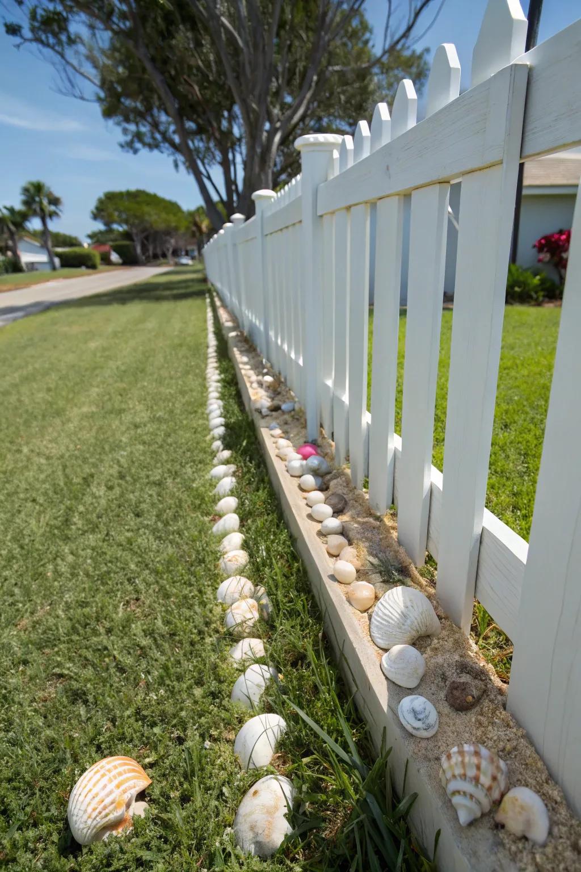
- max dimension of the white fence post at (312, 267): 0.98 meters
